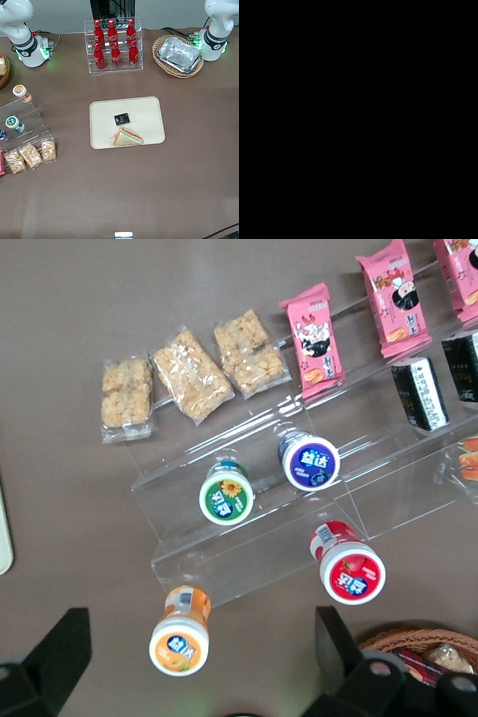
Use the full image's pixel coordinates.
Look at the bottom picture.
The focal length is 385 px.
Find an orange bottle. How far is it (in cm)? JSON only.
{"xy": [180, 632], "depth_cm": 34.7}
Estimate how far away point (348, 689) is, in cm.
8.7
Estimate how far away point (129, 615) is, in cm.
60.0
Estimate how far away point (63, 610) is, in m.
0.600
